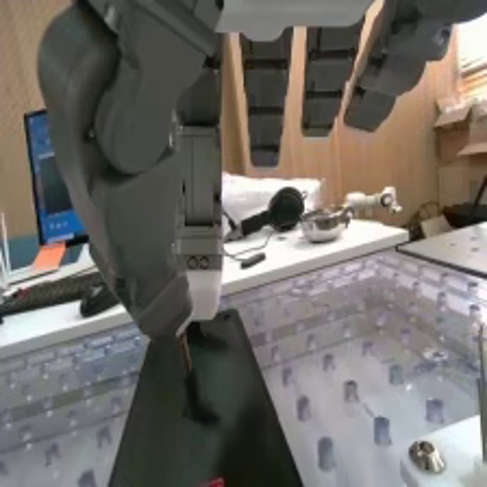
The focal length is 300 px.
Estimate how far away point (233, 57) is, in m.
2.362
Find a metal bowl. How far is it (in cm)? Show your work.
Pixel: (327, 225)
Edge pixels: (303, 228), (348, 222)
Apparent span = sqrt((348 - 303)**2 + (228 - 222)**2) = 45 px
Real span ~ 10.9 cm
Distance from the camera = focal length * real span / apparent span = 300 * 10.9 / 45 = 72.7 cm
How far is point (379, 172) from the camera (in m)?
2.725
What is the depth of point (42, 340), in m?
0.523
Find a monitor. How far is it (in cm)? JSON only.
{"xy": [57, 220], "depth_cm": 88.8}
